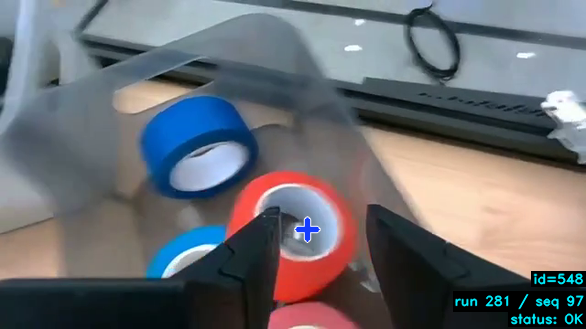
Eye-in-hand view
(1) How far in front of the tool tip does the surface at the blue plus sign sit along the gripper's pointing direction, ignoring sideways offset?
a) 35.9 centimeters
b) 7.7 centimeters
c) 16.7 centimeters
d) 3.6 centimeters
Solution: d) 3.6 centimeters
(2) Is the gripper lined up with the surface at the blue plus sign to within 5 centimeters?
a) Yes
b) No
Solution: a) Yes
